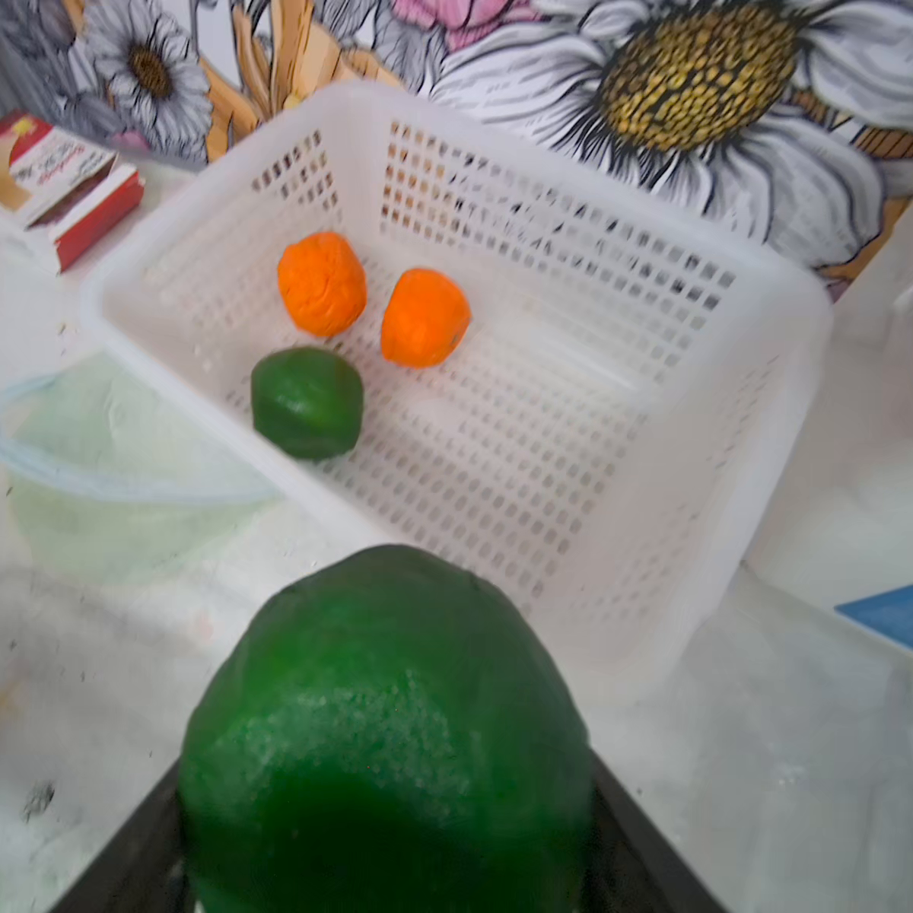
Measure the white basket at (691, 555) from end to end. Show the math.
Actual span ≈ 36.5 cm
Endpoints: (222, 161), (754, 532)
Span in the image = √((754 − 222)² + (532 − 161)²) = 649 px
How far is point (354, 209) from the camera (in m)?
0.42
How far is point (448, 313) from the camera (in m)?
0.35
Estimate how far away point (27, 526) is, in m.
0.34
